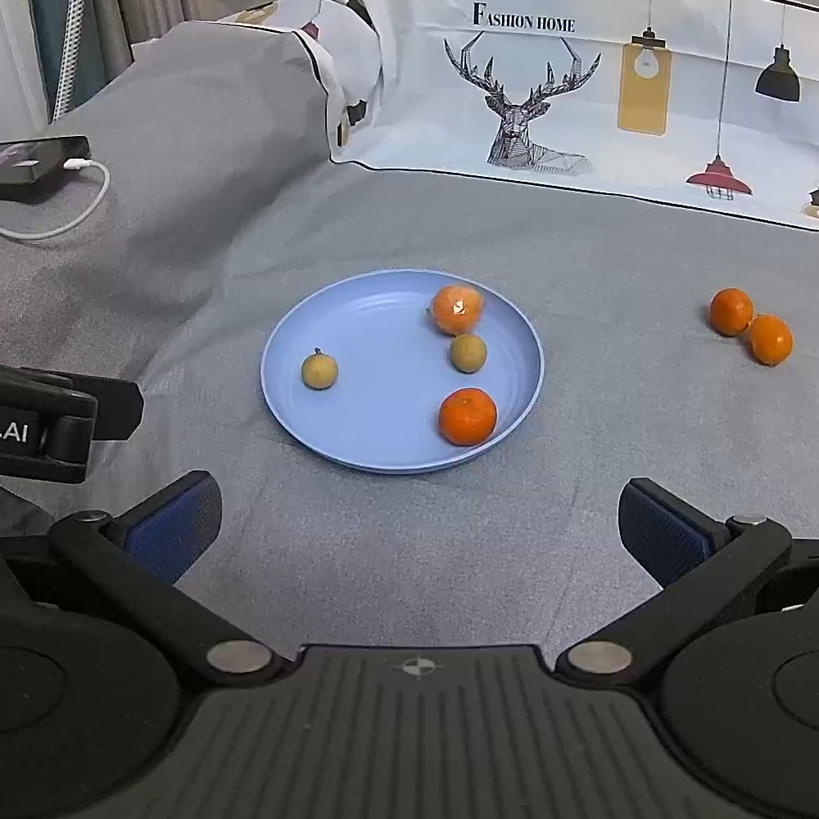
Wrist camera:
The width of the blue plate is 19.8 centimetres.
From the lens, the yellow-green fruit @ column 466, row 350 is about 43.8 centimetres away.
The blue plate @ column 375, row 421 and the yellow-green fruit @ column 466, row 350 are 8.3 centimetres apart.
